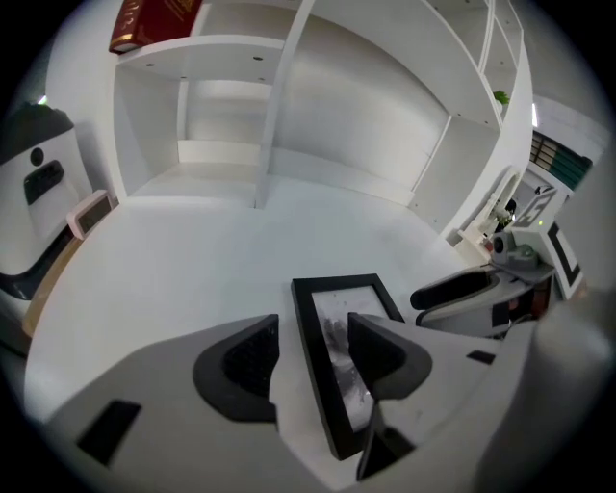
Guess how far the spot at pixel (195, 323) is from the lens. Report lengths in mm.
Answer: 90 millimetres
Which one is less deep in the scene, the spot at pixel (367, 118) or the spot at pixel (383, 293)?
Answer: the spot at pixel (383, 293)
Depth-wise, the spot at pixel (390, 283) or the spot at pixel (226, 259): which comes first?
Answer: the spot at pixel (226, 259)
